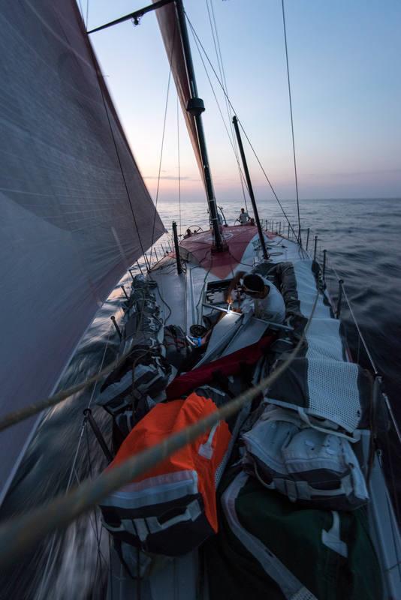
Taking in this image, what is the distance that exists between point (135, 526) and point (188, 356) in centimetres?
148

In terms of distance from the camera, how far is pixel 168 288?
4609 millimetres

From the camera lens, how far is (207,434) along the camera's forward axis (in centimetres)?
142

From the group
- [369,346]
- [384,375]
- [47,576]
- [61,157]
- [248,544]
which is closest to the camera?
[248,544]

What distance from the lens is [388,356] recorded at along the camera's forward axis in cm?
420

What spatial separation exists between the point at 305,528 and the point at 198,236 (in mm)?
6894

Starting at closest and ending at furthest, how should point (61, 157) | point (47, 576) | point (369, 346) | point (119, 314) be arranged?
1. point (47, 576)
2. point (61, 157)
3. point (369, 346)
4. point (119, 314)

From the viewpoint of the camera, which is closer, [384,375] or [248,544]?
[248,544]

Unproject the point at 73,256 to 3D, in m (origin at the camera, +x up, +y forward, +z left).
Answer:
(0.41, 2.41, 1.20)

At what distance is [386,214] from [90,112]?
26105 mm

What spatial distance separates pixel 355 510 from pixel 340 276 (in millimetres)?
7982

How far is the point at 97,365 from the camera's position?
4.35m

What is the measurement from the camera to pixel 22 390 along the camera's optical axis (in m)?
1.63

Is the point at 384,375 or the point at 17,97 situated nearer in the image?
the point at 17,97

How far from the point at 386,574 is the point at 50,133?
3.67 metres

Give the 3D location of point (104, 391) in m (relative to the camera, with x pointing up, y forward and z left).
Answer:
(-0.70, 1.96, 0.74)

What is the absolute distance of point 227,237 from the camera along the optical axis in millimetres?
6480

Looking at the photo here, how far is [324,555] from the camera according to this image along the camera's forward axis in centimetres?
99

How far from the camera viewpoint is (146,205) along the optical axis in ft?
17.8

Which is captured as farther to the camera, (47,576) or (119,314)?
(119,314)

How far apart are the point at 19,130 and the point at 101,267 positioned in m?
1.45

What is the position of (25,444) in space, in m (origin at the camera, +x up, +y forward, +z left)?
(-0.93, 1.64, 1.12)

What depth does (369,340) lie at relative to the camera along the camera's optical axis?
4633mm
